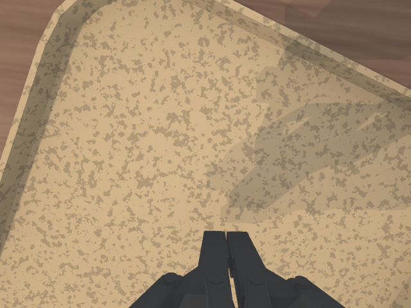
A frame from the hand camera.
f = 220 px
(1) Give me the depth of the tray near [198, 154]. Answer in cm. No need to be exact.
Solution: I'd estimate 12 cm.
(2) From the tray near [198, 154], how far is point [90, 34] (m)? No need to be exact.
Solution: roughly 0.09 m
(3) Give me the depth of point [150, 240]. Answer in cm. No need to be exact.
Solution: About 13 cm from the camera.
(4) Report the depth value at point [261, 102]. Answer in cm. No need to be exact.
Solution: Depth: 12 cm.
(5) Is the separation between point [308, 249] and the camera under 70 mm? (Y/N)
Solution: N
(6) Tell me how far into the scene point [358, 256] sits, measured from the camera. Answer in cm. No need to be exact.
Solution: Its depth is about 13 cm.
